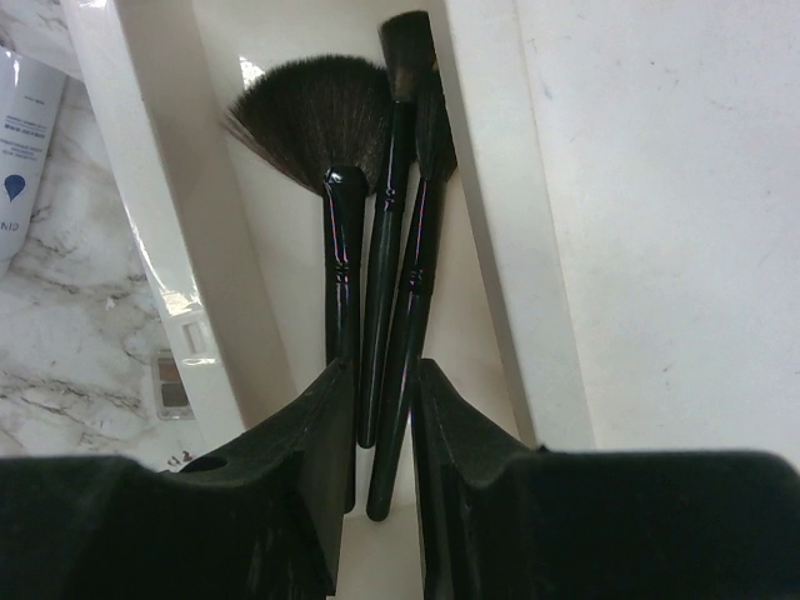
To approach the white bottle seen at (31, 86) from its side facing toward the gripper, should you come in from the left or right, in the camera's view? right
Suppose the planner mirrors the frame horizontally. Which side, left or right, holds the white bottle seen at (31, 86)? right
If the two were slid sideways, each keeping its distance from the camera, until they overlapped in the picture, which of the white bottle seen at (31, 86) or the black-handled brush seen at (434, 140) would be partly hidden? the white bottle
